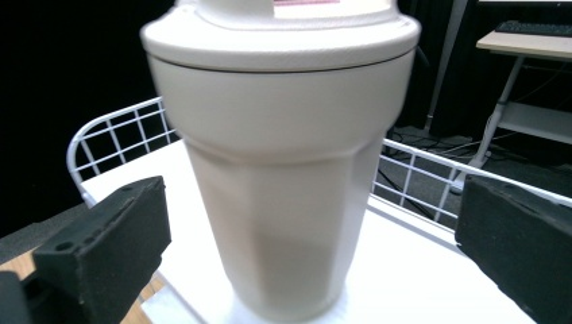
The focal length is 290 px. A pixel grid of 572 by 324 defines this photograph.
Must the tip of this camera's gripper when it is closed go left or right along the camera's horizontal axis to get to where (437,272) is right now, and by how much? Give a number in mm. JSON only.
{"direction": "right", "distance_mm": 86}

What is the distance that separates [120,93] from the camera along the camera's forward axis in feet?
3.976

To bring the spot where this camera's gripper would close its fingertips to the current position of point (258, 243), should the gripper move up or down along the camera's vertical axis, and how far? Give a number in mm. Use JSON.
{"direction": "down", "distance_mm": 27}

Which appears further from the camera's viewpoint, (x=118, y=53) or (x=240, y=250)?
(x=118, y=53)

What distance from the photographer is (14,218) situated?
119.5 cm

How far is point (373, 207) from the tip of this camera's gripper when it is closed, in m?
0.135

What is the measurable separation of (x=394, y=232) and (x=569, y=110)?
1.978 m

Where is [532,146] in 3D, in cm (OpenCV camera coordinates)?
(148.2, -9.1, 174.8)

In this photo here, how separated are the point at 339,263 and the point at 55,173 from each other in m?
1.445

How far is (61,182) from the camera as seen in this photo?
123.9 cm

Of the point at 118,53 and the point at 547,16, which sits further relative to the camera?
the point at 547,16

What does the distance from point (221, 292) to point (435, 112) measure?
6.725 ft

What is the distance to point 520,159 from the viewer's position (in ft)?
5.766

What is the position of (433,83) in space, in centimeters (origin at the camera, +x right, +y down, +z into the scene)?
(94.0, -49.9, 185.2)

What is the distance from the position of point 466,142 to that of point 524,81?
1.524ft

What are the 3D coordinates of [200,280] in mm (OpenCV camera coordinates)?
(-53, 74, 183)

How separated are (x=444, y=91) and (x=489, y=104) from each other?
0.275 metres

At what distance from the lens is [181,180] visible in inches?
10.68

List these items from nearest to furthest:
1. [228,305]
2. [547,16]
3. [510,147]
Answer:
[228,305] → [547,16] → [510,147]

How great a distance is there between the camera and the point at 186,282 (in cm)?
18.2

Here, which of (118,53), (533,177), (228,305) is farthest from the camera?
(533,177)

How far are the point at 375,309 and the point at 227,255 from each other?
90 mm

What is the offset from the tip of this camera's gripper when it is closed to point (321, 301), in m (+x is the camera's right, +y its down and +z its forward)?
(0.010, 0.067, 0.042)

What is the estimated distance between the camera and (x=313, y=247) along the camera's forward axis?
12.4 cm

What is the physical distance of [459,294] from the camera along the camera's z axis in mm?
170

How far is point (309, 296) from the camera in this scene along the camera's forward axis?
0.145 m
